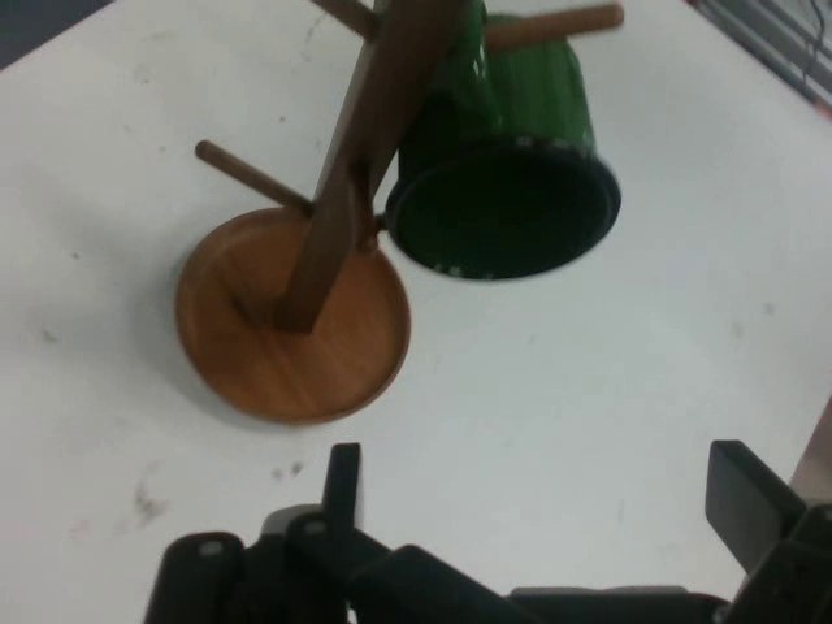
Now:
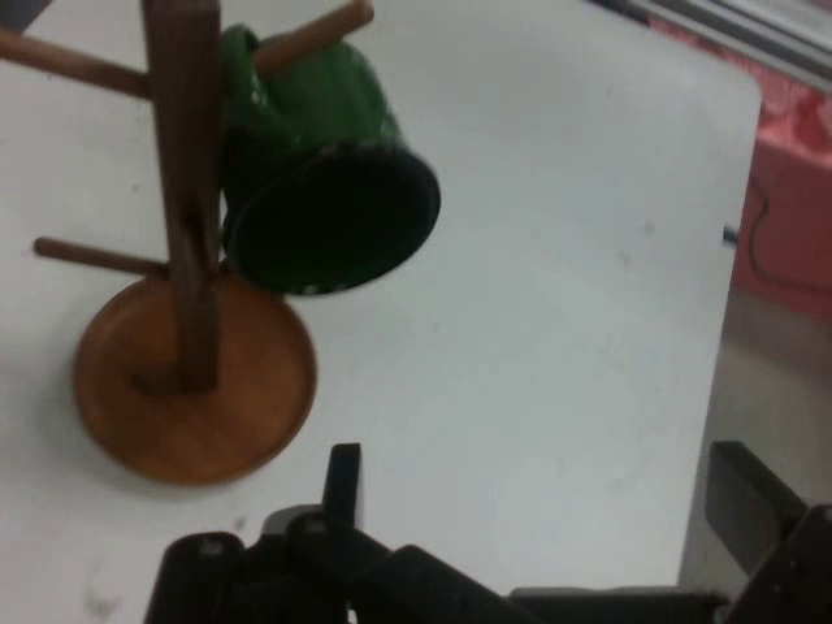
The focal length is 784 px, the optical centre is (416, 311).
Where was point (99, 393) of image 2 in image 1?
[200, 305]
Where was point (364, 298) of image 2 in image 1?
[471, 288]
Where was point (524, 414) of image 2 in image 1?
[596, 450]
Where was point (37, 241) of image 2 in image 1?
[200, 143]
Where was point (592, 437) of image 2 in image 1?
[657, 494]
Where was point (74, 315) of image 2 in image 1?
[196, 223]
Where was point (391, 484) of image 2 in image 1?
[449, 478]
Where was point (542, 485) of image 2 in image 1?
[595, 526]
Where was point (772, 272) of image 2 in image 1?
out of view
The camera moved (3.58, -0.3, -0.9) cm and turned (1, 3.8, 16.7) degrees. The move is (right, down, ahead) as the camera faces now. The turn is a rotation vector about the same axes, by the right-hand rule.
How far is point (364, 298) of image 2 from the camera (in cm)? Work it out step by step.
Match in image 1: (471, 288)
Lens distortion: small
Corrected for the turn = (471, 288) rotated by (-1, -3.8, -16.7) degrees = (413, 294)
Parallax in x = 413 - 364 = 49 px
Pixels from centre = 413 - 416 = -3 px
Depth = (focal length * move right - pixels from centre * move ahead) / parallax = (784 * 3.58 - (-3) * (-0.9)) / 49 = (2806.72 - 2.7) / 49 = 2804.02 / 49 = 57.2 cm
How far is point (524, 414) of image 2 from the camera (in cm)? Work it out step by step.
Match in image 1: (596, 450)
Lens distortion: small
Corrected for the turn = (596, 450) rotated by (-1, -3.8, -16.7) degrees = (577, 412)
Parallax in x = 577 - 524 = 53 px
Pixels from centre = 577 - 416 = 161 px
Depth = (focal length * move right - pixels from centre * move ahead) / parallax = (784 * 3.58 - 161 * (-0.9)) / 53 = (2806.72 - (-144.9)) / 53 = 2951.62 / 53 = 55.7 cm
